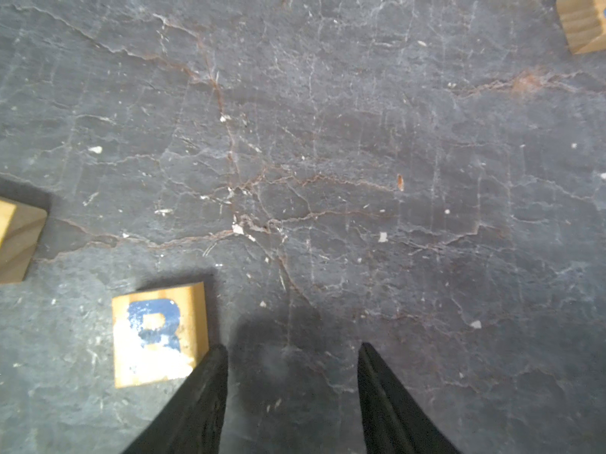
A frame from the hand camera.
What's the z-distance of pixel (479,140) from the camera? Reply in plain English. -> The distance between the lens and pixel (479,140) is 0.124 m.
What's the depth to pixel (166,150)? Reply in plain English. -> The image puts pixel (166,150) at a depth of 0.112 m.
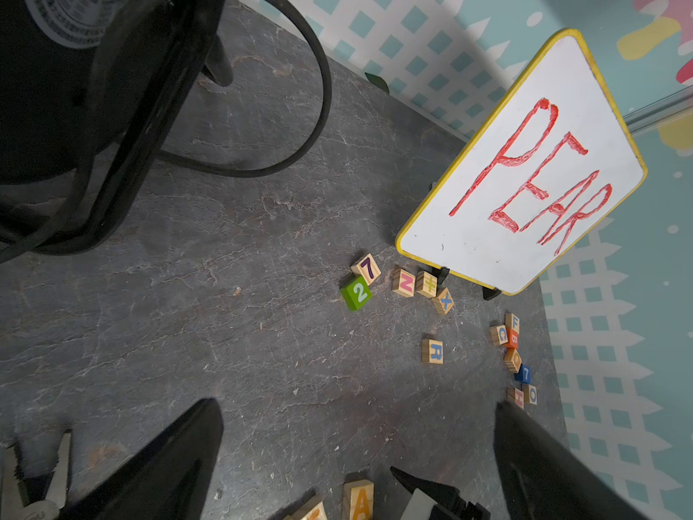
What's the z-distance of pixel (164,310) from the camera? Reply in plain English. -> The distance between the lens and pixel (164,310) is 0.249 m.
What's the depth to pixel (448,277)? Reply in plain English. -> The image puts pixel (448,277) at a depth of 0.489 m.
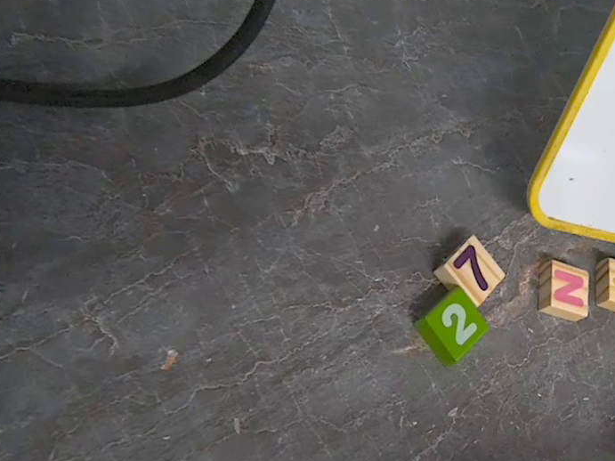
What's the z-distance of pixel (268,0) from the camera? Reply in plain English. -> The distance between the lens and pixel (268,0) is 0.277 m.
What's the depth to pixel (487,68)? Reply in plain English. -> The image puts pixel (487,68) at a depth of 0.401 m.
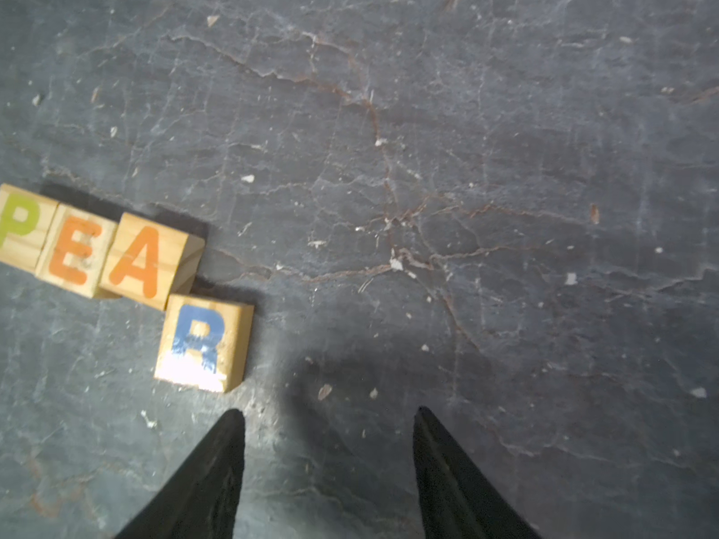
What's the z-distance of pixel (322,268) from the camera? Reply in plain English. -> The distance between the lens and pixel (322,268) is 0.123 m.
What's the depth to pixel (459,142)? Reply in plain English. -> The image puts pixel (459,142) at a depth of 0.127 m.
